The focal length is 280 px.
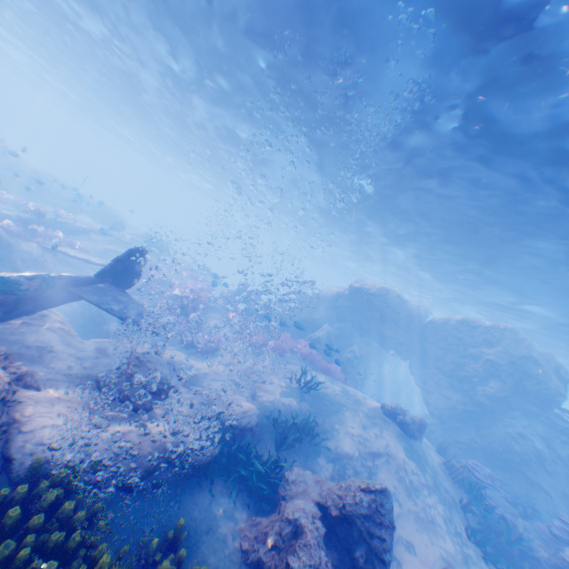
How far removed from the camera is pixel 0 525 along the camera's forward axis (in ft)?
11.5

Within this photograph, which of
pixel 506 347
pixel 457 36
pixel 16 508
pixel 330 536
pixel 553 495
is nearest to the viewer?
pixel 16 508

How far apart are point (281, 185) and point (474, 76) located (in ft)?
60.3

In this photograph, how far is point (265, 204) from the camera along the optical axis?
35.1 m

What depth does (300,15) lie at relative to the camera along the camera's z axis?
30.4ft

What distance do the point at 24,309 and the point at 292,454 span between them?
8.21m

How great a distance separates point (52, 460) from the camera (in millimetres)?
4547

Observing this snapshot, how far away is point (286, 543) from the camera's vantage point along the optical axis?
5.20 m

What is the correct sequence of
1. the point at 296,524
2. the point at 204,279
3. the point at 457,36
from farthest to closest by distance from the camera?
the point at 204,279 → the point at 457,36 → the point at 296,524

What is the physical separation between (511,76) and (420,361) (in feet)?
60.1

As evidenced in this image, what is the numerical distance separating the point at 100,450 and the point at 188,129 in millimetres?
26617

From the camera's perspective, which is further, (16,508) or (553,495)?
(553,495)

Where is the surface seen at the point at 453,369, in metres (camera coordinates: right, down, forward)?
(10.70, 5.36, 17.97)

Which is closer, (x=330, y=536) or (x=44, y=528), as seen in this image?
(x=44, y=528)

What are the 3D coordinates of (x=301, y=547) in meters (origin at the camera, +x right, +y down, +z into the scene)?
(0.30, 4.53, 4.90)

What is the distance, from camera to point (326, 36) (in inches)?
370

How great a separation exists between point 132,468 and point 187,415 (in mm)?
2958

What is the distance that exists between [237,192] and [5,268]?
26850 millimetres

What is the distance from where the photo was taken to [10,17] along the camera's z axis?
2377cm

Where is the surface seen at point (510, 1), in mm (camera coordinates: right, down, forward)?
(4943, -6186, 6215)

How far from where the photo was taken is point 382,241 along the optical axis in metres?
24.3

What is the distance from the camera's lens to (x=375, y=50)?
893cm

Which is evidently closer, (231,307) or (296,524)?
(296,524)
